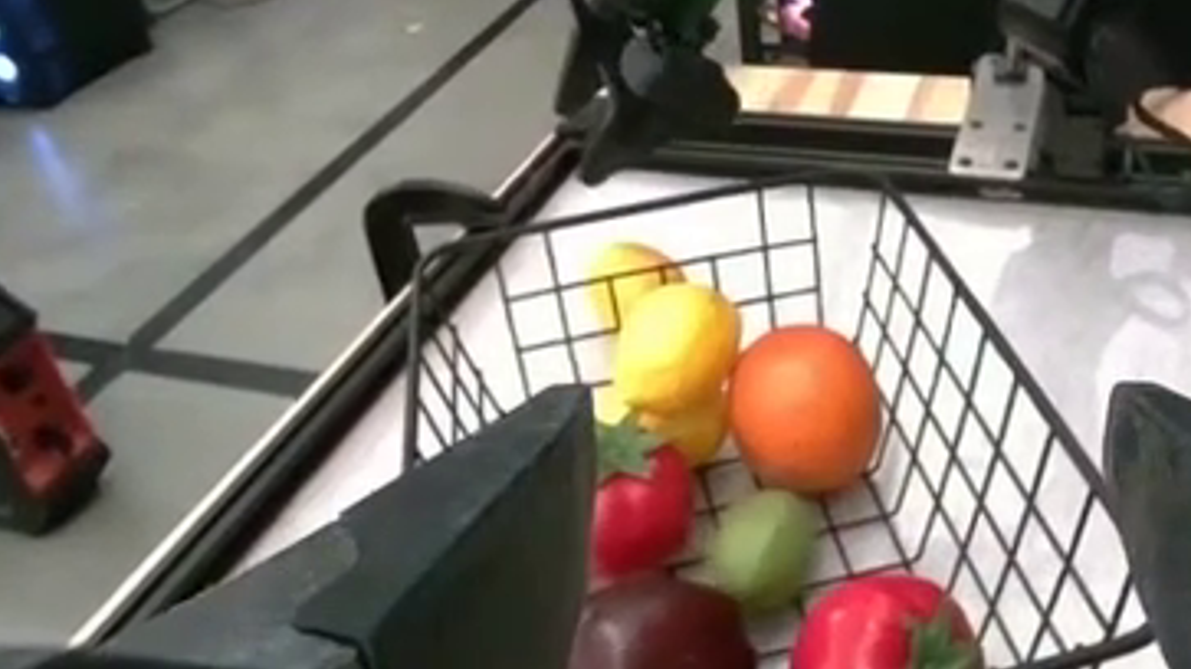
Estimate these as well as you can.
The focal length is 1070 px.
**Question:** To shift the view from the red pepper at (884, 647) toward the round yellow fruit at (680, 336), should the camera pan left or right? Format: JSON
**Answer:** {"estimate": "left"}

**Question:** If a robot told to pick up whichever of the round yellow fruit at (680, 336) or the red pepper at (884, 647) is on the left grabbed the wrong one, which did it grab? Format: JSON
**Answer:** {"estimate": "the red pepper"}

